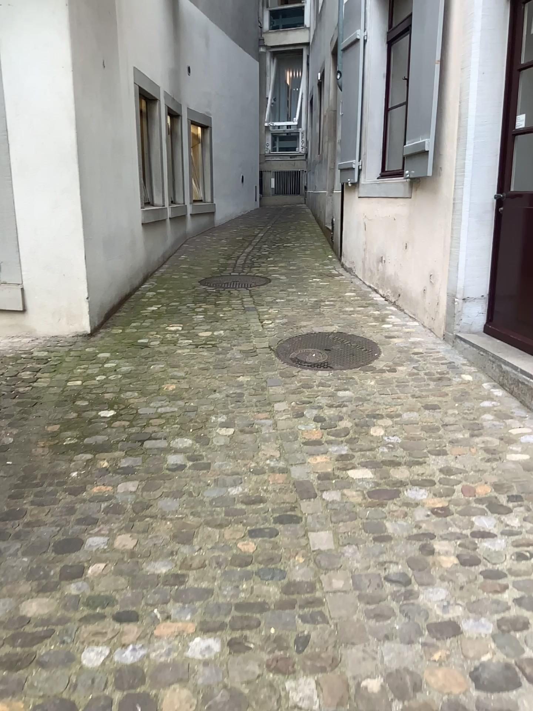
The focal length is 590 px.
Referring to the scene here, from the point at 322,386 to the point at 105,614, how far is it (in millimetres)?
1919

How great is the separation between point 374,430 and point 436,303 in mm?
1590

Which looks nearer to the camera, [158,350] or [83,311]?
[158,350]

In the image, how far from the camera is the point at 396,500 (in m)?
2.41

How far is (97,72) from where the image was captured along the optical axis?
4445mm

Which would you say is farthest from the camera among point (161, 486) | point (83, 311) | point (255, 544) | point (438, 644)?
point (83, 311)

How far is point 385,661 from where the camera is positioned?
169 cm

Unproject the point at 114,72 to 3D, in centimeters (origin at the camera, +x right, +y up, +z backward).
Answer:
(-123, 224, -481)

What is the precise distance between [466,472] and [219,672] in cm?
141

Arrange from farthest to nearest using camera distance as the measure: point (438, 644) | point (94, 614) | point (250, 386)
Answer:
point (250, 386) → point (94, 614) → point (438, 644)

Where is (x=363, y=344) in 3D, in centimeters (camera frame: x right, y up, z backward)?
(68, 2, -409)

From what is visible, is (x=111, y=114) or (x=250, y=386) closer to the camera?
(x=250, y=386)

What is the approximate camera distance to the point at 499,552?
6.87ft

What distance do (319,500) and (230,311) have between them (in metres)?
2.71

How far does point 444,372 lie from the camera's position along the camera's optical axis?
3600mm

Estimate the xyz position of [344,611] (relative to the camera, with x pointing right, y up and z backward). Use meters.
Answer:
(0.25, -0.83, -1.87)

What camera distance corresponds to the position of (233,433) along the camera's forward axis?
3.01 m

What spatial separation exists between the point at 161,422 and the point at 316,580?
1.40m

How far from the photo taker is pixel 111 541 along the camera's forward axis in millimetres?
2215

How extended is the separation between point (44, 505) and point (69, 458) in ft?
1.25

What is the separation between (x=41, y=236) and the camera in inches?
174

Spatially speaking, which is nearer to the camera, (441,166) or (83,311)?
(441,166)

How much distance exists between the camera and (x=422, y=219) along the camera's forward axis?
4.45 metres
